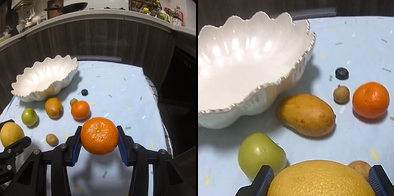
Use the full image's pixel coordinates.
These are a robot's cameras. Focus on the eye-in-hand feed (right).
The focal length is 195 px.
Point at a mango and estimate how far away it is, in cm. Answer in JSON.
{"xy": [305, 116], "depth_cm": 21.1}
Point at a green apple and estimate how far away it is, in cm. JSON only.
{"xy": [262, 155], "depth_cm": 16.8}
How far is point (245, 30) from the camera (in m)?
0.350
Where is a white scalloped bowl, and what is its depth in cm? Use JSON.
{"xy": [273, 93], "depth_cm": 20.7}
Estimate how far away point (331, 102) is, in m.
0.265
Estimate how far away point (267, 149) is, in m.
0.172
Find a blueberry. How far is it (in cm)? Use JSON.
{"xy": [341, 73], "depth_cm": 29.3}
